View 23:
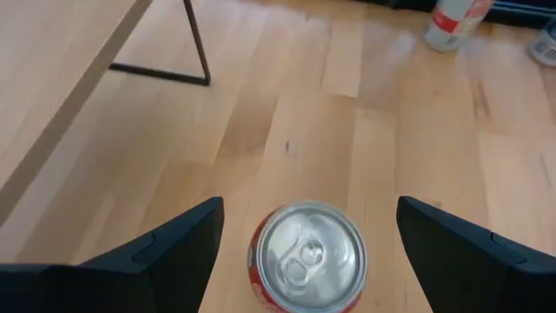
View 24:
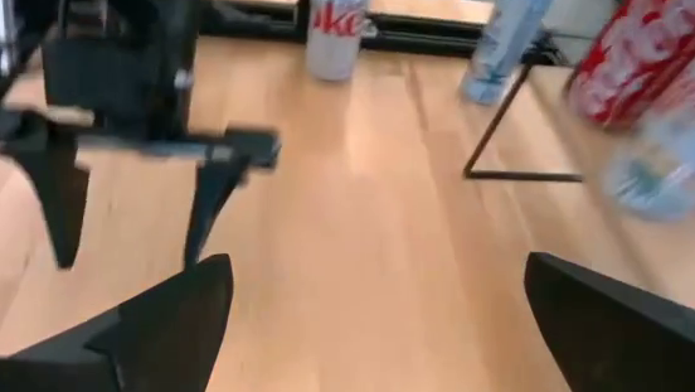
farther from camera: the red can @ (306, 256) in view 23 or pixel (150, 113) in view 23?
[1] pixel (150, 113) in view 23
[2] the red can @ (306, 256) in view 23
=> 1
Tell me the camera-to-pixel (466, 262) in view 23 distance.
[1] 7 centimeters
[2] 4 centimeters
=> 1
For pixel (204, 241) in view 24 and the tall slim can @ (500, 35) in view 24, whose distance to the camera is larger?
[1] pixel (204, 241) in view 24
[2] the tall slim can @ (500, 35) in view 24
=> 2
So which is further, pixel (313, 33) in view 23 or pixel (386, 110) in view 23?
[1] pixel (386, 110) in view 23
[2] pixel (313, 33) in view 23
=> 2
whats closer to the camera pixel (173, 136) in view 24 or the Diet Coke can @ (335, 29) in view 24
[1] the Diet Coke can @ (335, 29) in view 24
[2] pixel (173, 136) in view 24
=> 2
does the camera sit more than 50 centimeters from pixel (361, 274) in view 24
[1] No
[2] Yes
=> 1
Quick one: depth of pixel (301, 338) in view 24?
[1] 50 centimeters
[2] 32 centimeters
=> 2
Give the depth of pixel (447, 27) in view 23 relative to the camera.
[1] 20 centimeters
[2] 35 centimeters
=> 2
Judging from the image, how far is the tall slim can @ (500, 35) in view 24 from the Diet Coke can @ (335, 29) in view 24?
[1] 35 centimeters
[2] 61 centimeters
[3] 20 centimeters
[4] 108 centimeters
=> 3
